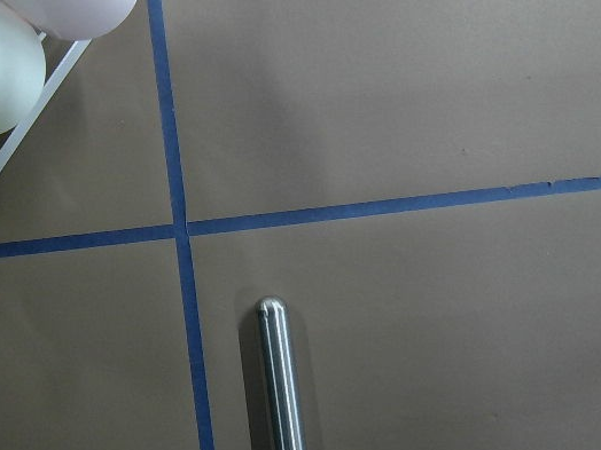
### From the camera's point of view, is the point at column 539, row 271 more than 40 inches away? (yes/no)
No

### From this vantage point, how far off is the point at column 535, row 408 in inches? Tell me briefly.
About 15.1 inches.

### depth from camera for the point at column 443, row 257
Give it in inches. Tell me briefly.
Looks like 15.0 inches.

### what is distance of the point at column 532, row 368 to the camera
Give it in inches. Tell me briefly.
I'd estimate 15.1 inches.

### What's the 3D distance the point at column 535, row 408 to the point at column 336, row 102 in inches? Tell me briefly.
The distance is about 10.3 inches.

### What's the depth to the point at column 336, row 102 in inches? Tell me briefly.
About 14.9 inches from the camera.

### distance camera the point at column 309, row 409
Give it in inches. Tell me briefly.
Around 14.6 inches.

### depth of the point at column 501, row 403
Give it in inches. Tell me briefly.
15.0 inches, roughly.

